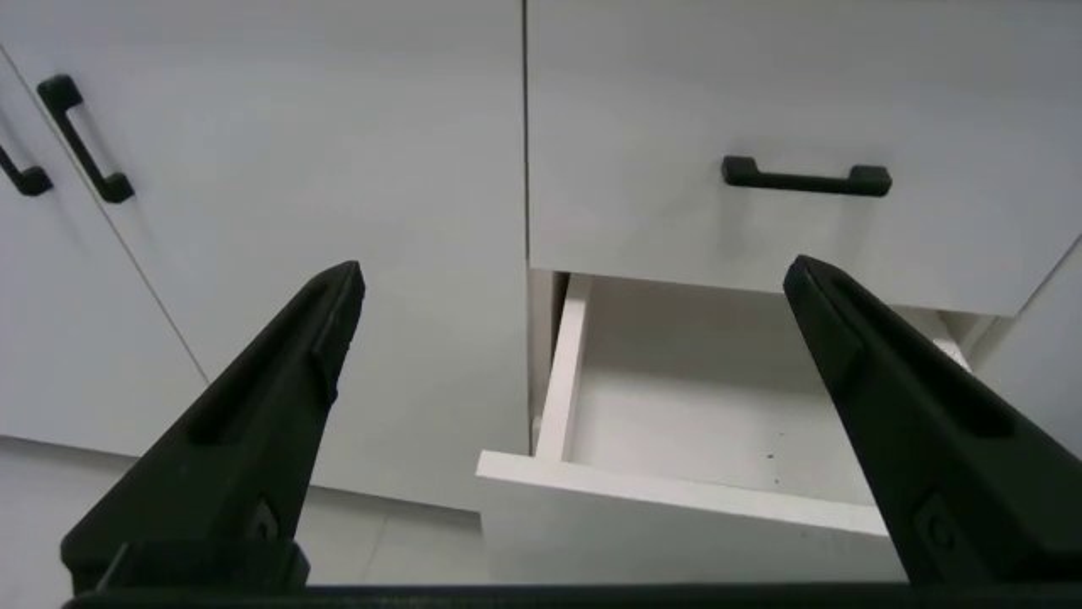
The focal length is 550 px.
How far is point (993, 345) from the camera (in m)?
0.440
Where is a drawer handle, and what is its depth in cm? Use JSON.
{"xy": [869, 180], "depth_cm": 35.3}
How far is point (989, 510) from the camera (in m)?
0.071
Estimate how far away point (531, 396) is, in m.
0.572
